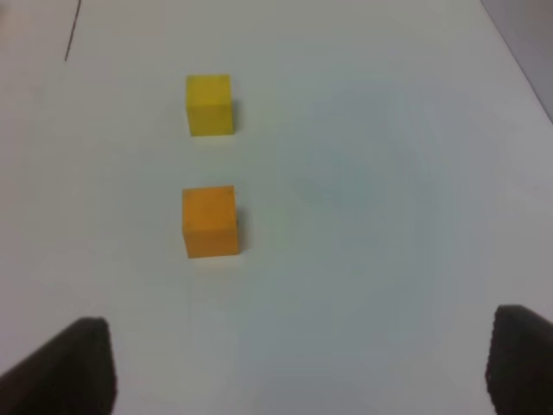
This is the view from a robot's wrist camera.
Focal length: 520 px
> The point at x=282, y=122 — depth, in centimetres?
About 51.5 cm
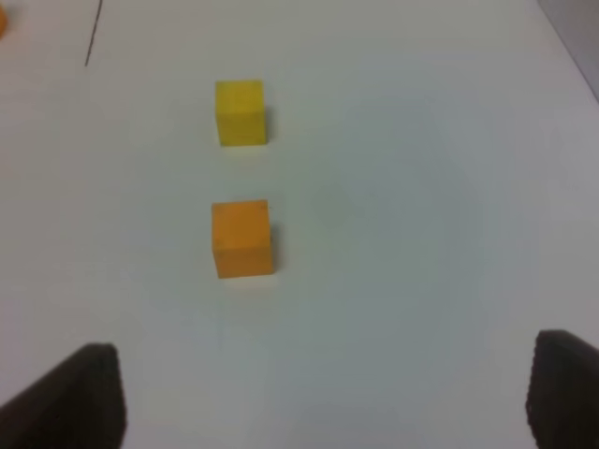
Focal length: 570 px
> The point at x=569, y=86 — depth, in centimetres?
About 56.2 cm
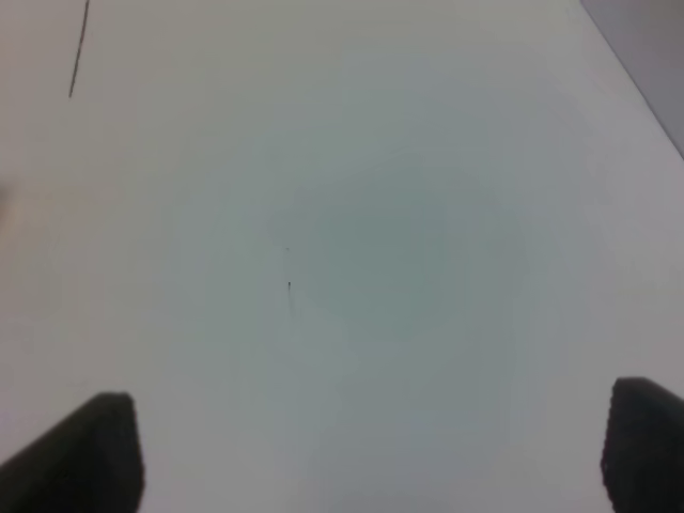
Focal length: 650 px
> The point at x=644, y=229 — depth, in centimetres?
About 47.1 cm
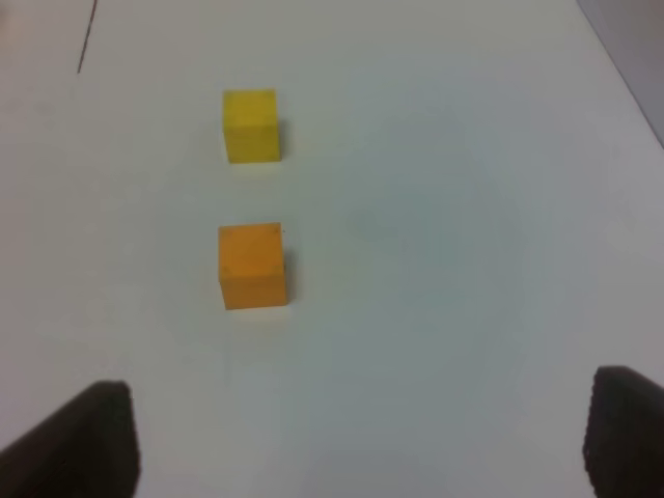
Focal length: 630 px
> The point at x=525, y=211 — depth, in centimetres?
About 47.8 cm
